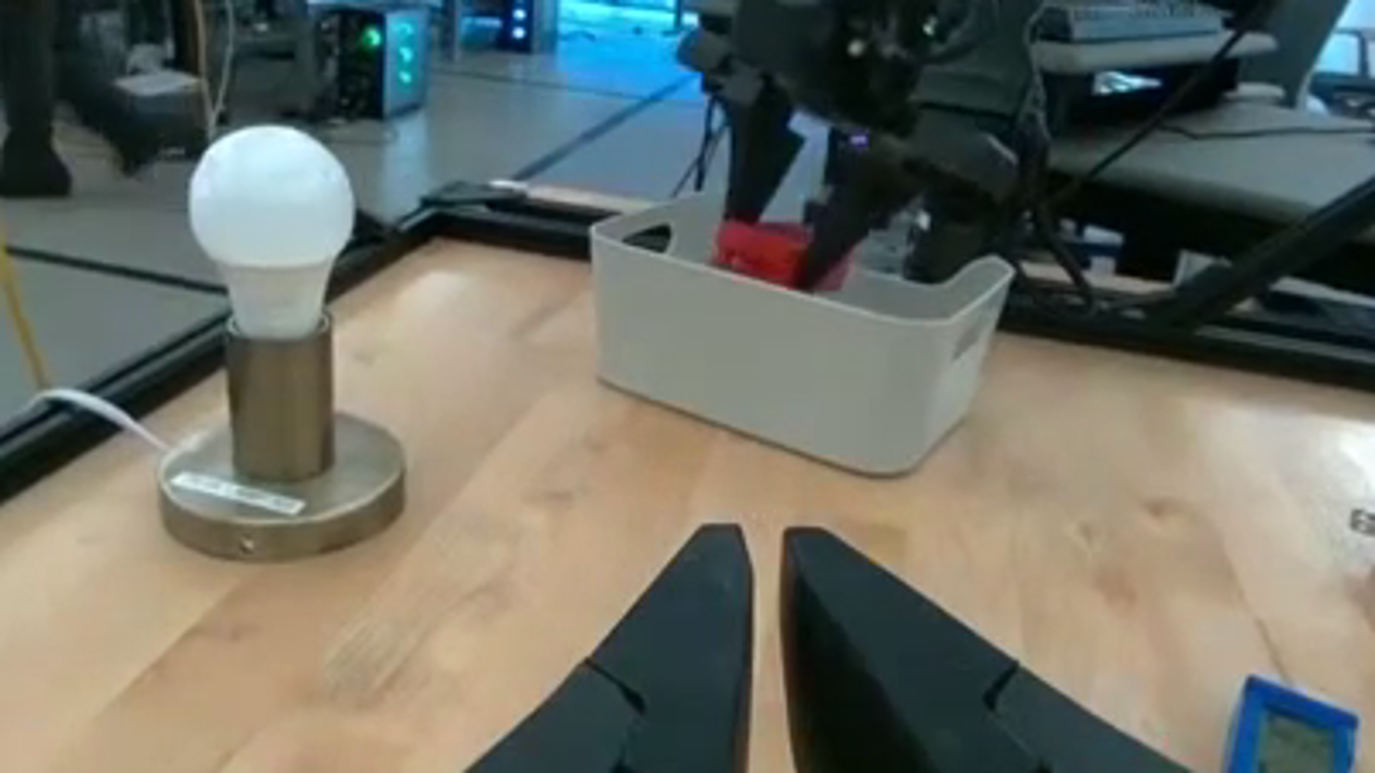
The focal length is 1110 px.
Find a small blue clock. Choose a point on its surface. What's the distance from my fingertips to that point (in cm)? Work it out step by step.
Where the fingertips would meet: at (761, 564), depth ~ 11.0 cm
Small blue clock: at (1291, 740), depth ~ 35.8 cm
Forward = object depth - fingertip depth = 35.8 - 11.0 = 24.8 cm
Right of the fingertips ~ 19.6 cm
Down from the fingertips ~ 10.2 cm
Total distance = sqrt(forward**2 + right**2 + down**2) = sqrt(24.8**2 + 19.6**2 + 10.2**2) = 33.2 cm
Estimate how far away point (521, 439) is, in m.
0.532
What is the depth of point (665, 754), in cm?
6.3
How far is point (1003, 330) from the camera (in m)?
0.742
